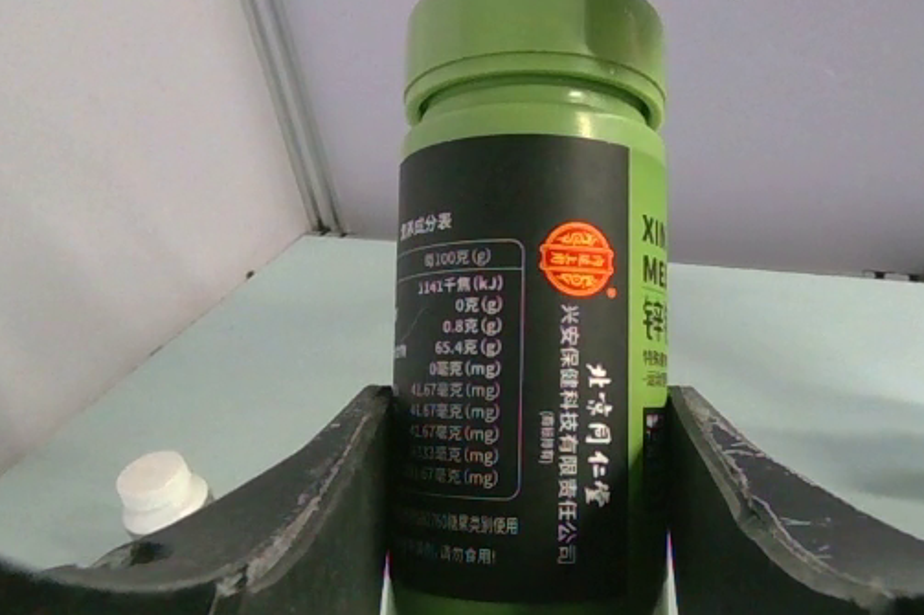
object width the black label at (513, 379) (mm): 39
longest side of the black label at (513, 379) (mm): 72
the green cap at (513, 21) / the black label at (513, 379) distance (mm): 59
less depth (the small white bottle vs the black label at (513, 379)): black label
